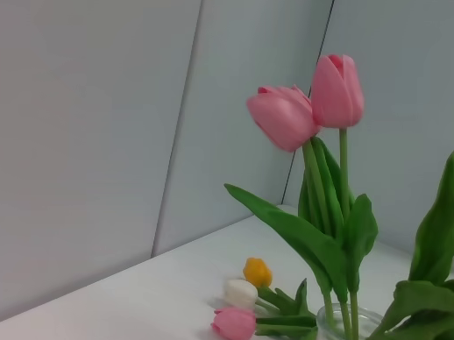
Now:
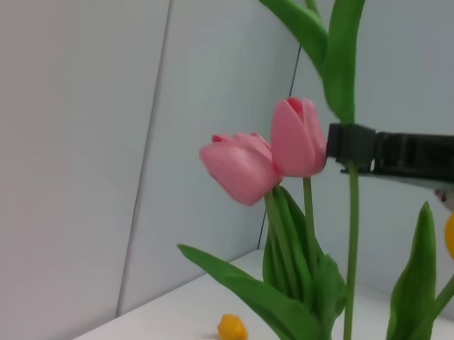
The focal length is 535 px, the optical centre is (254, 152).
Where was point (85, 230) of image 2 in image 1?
[126, 175]
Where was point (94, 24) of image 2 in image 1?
out of view
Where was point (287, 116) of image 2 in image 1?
[329, 71]
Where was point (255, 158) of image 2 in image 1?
[297, 109]
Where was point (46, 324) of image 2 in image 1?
[91, 259]
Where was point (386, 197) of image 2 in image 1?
[408, 157]
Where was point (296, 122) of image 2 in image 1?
[337, 77]
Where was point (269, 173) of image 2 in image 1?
[309, 123]
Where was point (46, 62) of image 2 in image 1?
[96, 15]
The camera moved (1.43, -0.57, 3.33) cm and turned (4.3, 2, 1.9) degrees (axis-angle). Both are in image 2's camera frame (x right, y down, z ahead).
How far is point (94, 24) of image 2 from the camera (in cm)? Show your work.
In image 1: out of view, so can't triangulate
Estimated depth: about 52.9 cm
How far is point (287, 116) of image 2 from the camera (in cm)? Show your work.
In image 1: (329, 71)
Lens distortion: small
With the camera's turn undone = (329, 71) rotated by (-4.3, -2, -1.9) degrees = (307, 110)
Shift in x = 307 - 287 = 20 px
Pixels from centre = 307 - 254 = 53 px
Depth = (focal length * move right - pixels from centre * move ahead) / shift = (535 * 1.43 - 53 * 3.33) / 20 = (765.05 - 176.49) / 20 = 588.56 / 20 = 29.4 cm
